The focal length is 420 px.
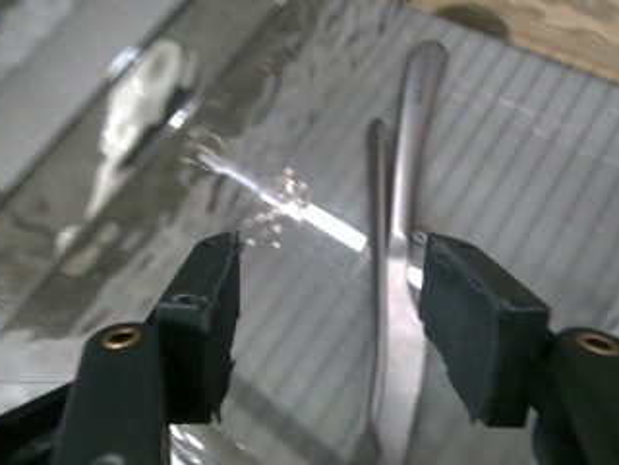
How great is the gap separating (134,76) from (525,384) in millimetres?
142

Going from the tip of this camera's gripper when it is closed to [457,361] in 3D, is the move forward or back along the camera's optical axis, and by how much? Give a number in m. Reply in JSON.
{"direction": "back", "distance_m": 0.029}

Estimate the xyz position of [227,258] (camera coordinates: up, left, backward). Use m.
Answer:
(-0.005, 0.017, -0.087)

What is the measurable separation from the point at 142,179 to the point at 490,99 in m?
0.16

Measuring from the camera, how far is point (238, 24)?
0.563 ft

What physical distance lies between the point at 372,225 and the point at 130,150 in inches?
4.09

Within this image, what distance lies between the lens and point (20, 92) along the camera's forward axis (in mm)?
239

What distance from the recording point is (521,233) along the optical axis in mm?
180

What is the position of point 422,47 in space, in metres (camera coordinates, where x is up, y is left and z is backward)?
(0.091, -0.055, -0.208)

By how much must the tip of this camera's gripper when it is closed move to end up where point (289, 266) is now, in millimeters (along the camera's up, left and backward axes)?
(-8, 12, -71)

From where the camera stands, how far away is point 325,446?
15.9 cm

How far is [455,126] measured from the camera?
199 mm

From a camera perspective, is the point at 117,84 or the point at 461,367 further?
the point at 117,84

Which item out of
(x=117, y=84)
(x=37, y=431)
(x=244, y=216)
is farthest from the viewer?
(x=244, y=216)

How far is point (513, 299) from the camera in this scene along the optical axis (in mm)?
70

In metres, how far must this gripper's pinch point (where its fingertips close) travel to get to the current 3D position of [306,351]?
0.07

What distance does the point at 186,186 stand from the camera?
0.642 feet

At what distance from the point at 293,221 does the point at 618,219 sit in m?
0.14

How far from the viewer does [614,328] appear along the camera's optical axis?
156 mm

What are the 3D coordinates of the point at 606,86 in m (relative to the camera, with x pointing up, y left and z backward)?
(0.067, -0.136, -0.199)

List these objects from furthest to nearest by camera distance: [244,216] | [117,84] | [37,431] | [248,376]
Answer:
[244,216] > [248,376] > [117,84] > [37,431]

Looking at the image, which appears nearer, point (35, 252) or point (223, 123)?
point (35, 252)

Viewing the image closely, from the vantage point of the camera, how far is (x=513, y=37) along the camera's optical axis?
0.21 metres

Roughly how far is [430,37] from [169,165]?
0.15 meters

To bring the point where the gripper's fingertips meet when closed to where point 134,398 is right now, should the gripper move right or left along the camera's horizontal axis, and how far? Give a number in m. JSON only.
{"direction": "left", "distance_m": 0.026}

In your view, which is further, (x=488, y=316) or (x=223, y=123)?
(x=223, y=123)
